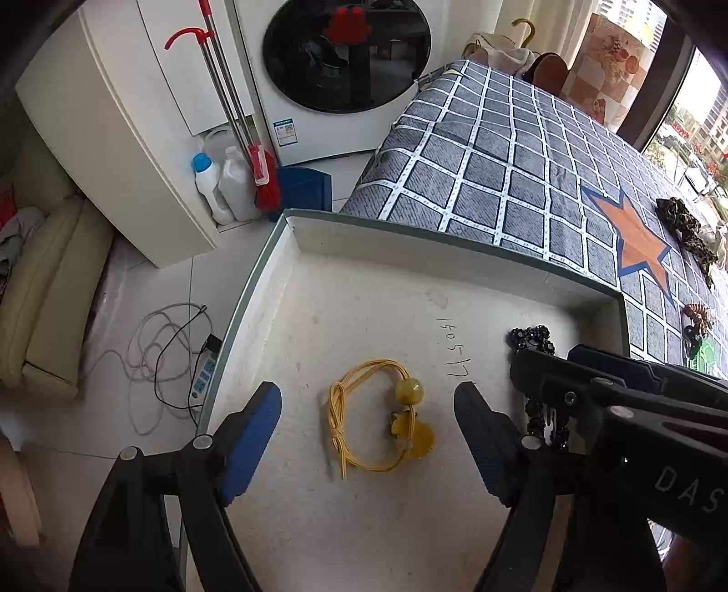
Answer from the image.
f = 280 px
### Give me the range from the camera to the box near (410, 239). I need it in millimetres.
Roughly 142 millimetres.

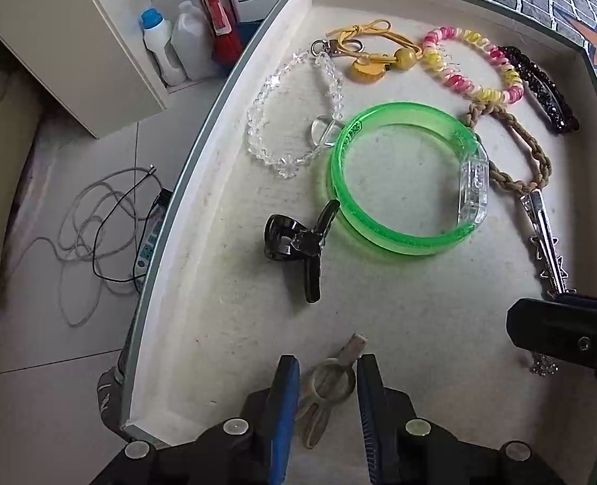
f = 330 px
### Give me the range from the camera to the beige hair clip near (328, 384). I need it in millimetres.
Roughly 127 millimetres.

